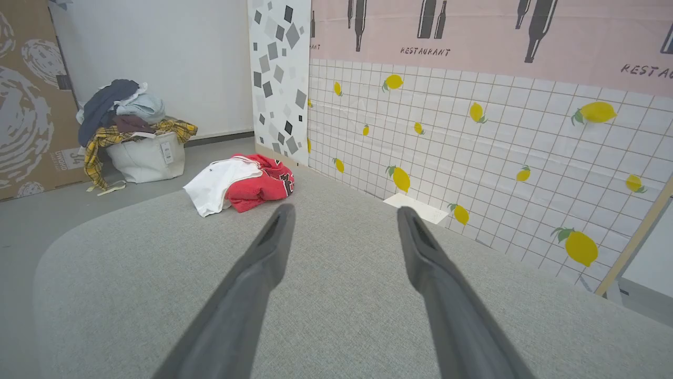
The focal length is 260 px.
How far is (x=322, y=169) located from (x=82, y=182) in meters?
1.266

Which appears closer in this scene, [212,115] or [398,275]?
[398,275]

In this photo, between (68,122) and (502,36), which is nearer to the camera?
(502,36)

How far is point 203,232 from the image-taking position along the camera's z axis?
396 millimetres

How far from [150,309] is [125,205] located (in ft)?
3.812

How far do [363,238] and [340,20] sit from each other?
979 mm

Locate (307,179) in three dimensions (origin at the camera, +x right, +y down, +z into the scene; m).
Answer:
(-0.066, -0.019, 0.603)

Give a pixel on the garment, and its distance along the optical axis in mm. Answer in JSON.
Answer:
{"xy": [241, 186], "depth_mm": 437}

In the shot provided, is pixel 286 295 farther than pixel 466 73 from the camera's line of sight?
No

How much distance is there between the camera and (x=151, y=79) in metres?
1.540

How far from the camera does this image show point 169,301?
0.947ft

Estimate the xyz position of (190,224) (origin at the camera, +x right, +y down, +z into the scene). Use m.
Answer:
(-0.235, 0.059, 0.414)

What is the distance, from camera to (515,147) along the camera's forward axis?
74.7 cm

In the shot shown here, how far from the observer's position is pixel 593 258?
2.245 ft

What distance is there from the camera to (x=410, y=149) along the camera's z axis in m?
0.981

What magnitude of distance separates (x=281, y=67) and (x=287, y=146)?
421 mm

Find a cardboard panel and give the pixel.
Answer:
[26,99]

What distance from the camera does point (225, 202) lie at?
45.4cm

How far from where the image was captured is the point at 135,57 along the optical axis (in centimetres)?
144.2
